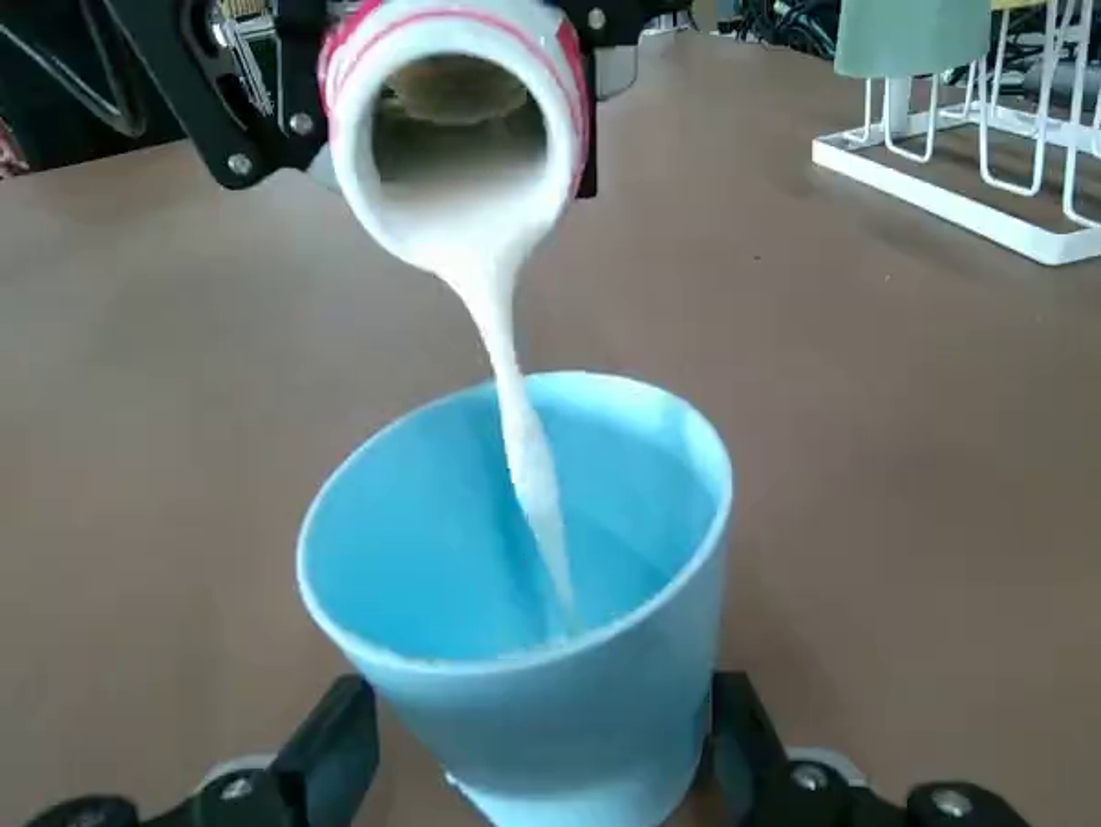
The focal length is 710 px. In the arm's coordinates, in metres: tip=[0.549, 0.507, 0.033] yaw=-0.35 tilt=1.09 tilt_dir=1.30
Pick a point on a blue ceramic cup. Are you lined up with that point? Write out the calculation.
Blue ceramic cup: at (529, 622)
Where the gripper would land if it went straight down: (569, 757)
Gap right in the picture ≈ -0.006 m
Gap up in the picture ≈ 0.023 m
Picture right, in the arm's axes = (cos(yaw), sin(yaw)) = (cos(-0.35), sin(-0.35)) = (0.939, -0.343)
Picture up, in the arm's axes = (-sin(yaw), cos(yaw)) = (0.343, 0.939)
Move = gap right · picture right + gap up · picture up = -0.006 · (0.939, -0.343) + 0.023 · (0.343, 0.939) = (0.002, 0.024) m
New position = tip + move = (0.549, 0.507) + (0.002, 0.024) = (0.551, 0.531) m
Distance to move = √(0.002² + 0.024²) = 0.024 m
Lined up (within 0.02 m)? 0.024 ≥ 0.02, so no
